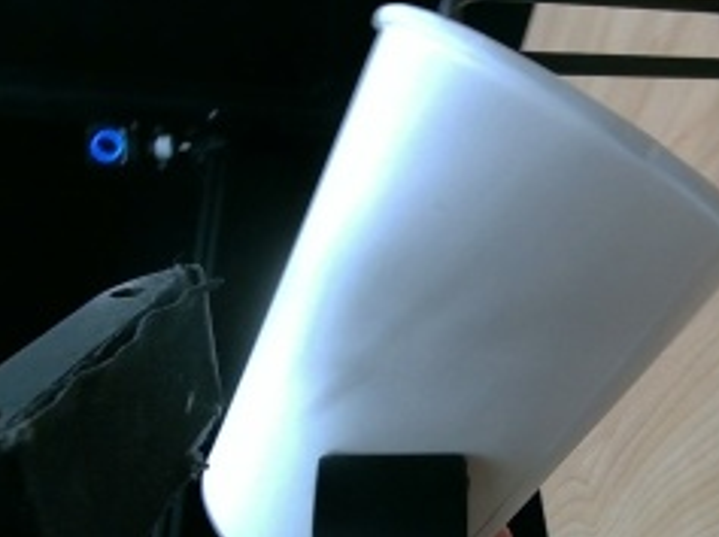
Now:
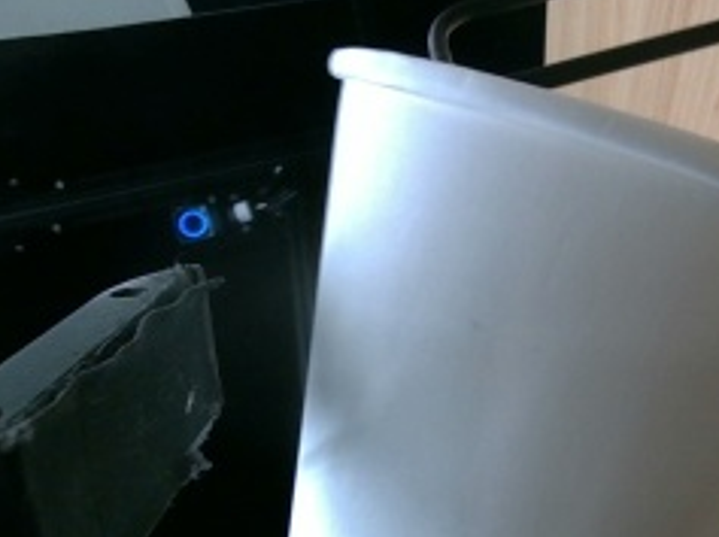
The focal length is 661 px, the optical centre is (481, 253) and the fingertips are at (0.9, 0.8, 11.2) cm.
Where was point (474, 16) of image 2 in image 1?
out of view
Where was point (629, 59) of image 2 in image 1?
[608, 69]
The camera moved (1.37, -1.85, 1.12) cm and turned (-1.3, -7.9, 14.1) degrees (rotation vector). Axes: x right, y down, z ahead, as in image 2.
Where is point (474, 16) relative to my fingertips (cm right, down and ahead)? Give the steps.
Match in image 1: out of view, so can't triangulate
Depth ~ 22.3 cm
Right of the camera = (x - centre x) * depth / focal length = (474 - 481) * 22.3 / 661 = -0.2 cm
Down from the camera = (y - centre y) * depth / focal length = (16 - 253) * 22.3 / 661 = -8.0 cm
From the fingertips = (right, down, depth) - fingertips = (-0.2, -8.0, 22.3) - (0.9, 0.8, 11.2) = (-1.1, -8.8, 11.1) cm
Between the fingers? no
